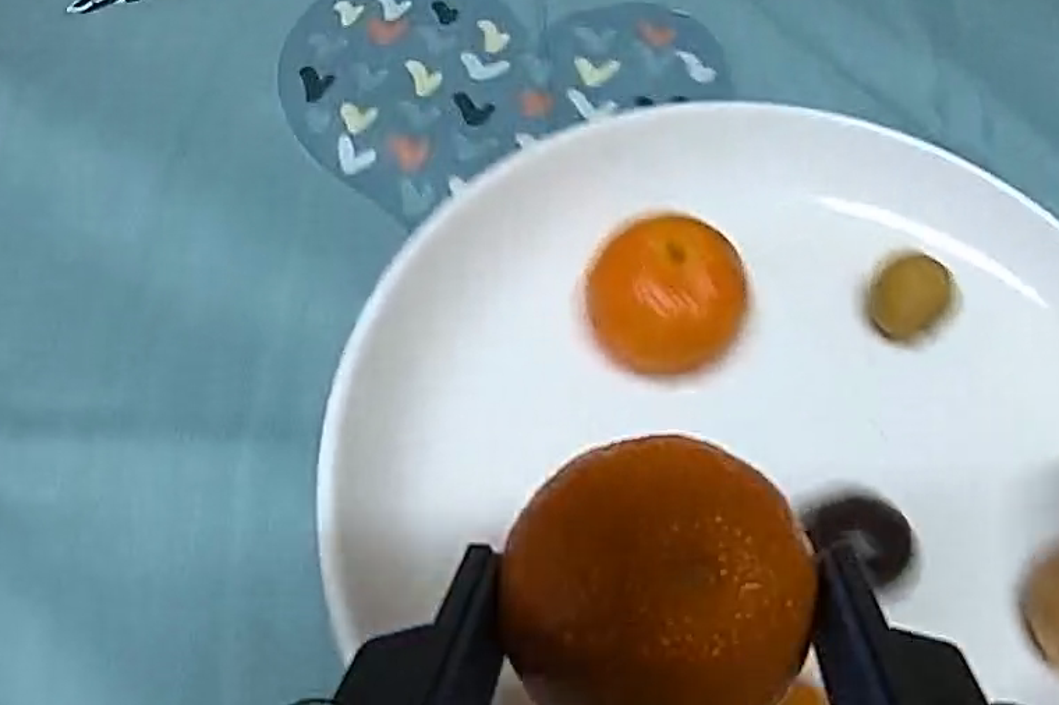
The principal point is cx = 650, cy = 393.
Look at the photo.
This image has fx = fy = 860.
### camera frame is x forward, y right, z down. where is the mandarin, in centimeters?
(10.0, 0.0, 2.9)

